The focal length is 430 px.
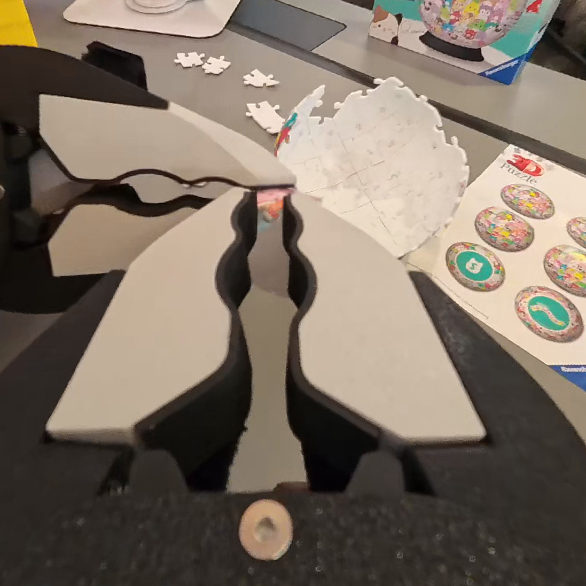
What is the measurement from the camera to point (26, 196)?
0.479 feet

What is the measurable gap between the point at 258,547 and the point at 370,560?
1.3cm

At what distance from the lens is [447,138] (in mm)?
429

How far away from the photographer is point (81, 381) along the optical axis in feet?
0.233

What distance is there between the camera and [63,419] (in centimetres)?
6.6

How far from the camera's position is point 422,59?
51.3 centimetres

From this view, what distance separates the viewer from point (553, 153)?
0.427 metres

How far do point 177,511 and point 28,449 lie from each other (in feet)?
0.083

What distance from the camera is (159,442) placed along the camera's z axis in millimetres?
66

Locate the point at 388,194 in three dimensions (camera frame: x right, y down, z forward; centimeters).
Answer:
(7.9, -8.5, 35.2)

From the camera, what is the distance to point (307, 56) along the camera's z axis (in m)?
0.503

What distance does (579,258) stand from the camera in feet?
1.144

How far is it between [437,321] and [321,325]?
0.073ft

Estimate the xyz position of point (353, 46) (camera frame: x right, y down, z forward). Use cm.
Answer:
(8.0, -32.4, 52.3)

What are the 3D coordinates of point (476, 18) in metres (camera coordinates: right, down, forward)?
(0.207, -0.312, 0.455)
